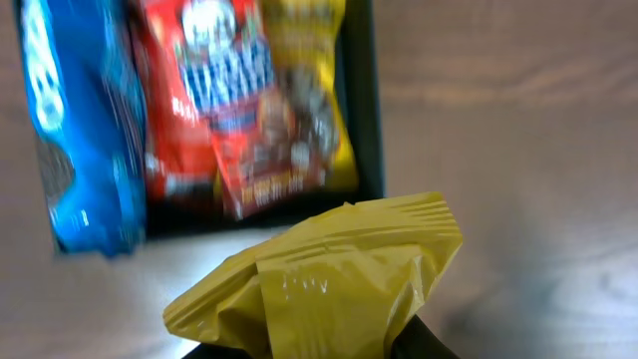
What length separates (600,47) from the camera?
31.6cm

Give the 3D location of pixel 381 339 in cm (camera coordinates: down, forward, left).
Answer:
(3.2, 6.5, -1.2)

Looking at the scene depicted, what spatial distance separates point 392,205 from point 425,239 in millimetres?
11

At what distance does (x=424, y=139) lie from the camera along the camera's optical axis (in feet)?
0.96

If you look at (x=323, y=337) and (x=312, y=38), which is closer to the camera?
(x=323, y=337)

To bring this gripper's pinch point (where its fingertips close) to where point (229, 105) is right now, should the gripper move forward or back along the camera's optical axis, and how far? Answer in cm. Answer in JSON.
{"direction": "forward", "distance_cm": 9.0}

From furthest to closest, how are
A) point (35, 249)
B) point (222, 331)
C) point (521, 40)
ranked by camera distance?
point (521, 40)
point (35, 249)
point (222, 331)

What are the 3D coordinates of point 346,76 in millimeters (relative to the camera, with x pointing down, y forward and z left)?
(-87, 270, -21)

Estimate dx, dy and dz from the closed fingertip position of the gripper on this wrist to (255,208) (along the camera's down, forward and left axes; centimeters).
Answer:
(-1.6, 10.5, 4.0)

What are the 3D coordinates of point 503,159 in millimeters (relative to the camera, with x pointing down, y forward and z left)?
(-20, 309, -175)

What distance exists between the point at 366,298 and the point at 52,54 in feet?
0.61

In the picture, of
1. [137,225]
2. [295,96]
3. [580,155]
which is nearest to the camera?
[137,225]

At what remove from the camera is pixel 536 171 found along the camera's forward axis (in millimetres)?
316

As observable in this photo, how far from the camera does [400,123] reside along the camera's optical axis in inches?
11.35

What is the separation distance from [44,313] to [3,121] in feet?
0.49

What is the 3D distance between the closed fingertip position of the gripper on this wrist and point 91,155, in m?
0.14

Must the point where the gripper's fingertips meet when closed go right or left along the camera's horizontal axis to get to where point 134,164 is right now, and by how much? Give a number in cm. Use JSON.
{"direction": "left", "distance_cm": 10.1}

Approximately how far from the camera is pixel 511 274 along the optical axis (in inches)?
12.64

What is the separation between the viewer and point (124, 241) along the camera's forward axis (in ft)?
0.57

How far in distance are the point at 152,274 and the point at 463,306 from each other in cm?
28.6

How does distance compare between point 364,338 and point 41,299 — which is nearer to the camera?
point 364,338

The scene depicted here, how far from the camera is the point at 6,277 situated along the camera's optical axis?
24.6 cm

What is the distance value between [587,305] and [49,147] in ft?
1.57

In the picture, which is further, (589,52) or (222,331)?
(589,52)

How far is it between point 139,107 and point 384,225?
16.8 centimetres

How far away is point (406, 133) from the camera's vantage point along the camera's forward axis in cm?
29.0

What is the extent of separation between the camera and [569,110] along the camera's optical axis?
31.6 centimetres
